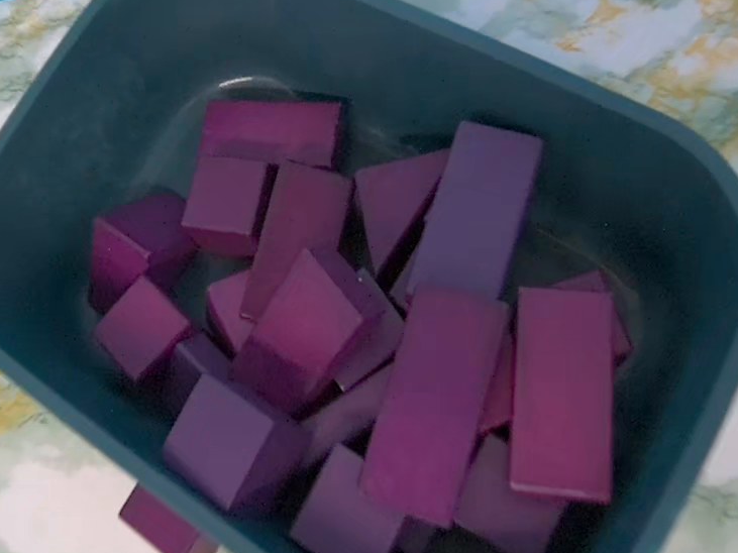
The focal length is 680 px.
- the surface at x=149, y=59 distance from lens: 28 centimeters
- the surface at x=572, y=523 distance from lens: 22 centimeters
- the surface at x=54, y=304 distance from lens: 27 centimeters
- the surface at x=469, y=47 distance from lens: 23 centimeters
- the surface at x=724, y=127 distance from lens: 28 centimeters
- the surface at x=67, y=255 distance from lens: 27 centimeters
